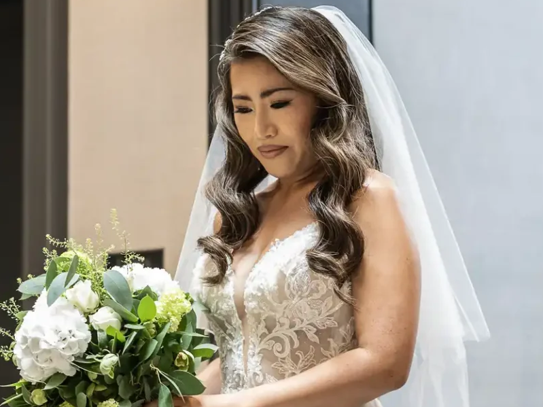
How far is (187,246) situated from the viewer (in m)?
3.03

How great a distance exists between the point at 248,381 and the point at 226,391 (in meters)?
0.07

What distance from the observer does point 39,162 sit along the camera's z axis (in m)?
4.30

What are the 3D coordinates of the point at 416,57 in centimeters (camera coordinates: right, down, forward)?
(41, -42, 429)

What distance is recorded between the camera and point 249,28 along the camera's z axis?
8.87 ft

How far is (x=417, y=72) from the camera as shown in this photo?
4290 millimetres

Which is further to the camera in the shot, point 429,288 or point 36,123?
point 36,123

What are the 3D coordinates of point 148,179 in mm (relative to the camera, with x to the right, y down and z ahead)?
(-336, -65, 4002)

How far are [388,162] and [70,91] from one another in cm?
165

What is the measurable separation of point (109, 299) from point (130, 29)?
1.80 metres

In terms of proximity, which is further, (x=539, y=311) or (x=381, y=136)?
(x=539, y=311)

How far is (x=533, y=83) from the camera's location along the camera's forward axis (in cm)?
476

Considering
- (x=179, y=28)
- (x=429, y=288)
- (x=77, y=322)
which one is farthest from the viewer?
(x=179, y=28)

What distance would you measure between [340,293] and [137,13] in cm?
171

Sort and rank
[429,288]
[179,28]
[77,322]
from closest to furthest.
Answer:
[77,322], [429,288], [179,28]

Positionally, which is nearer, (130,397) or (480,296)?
(130,397)

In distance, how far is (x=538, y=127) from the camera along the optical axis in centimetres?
476

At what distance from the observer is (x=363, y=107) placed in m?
2.76

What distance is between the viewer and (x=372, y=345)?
255 cm

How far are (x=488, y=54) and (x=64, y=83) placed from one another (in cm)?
130

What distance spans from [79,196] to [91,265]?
1.71 m

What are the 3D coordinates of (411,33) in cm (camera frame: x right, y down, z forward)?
(40, -49, 429)

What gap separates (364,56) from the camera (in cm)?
282
